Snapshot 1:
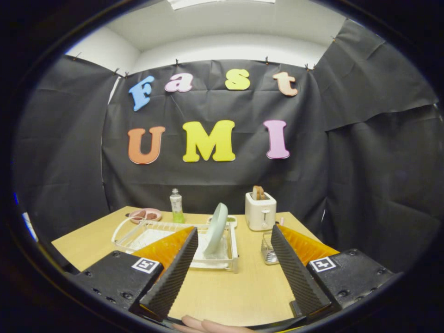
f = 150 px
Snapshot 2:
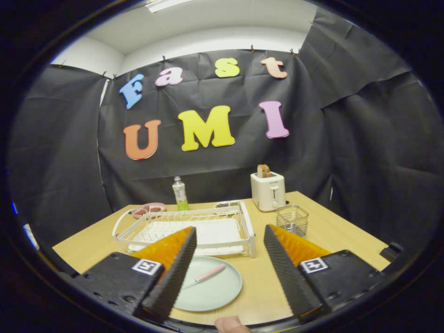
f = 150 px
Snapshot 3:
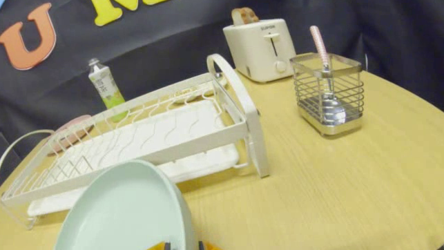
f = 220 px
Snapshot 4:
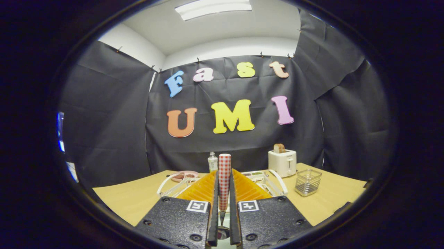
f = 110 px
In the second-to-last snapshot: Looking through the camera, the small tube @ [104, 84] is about 0.528 m away.
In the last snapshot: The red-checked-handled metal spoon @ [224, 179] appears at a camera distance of 0.116 m.
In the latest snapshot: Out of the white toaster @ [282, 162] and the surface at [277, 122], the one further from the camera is the surface at [277, 122].
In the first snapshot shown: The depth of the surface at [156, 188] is 0.959 m.
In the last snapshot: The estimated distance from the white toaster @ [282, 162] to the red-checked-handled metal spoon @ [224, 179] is 0.525 m.
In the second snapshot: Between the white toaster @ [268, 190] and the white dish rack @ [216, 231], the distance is 0.286 m.
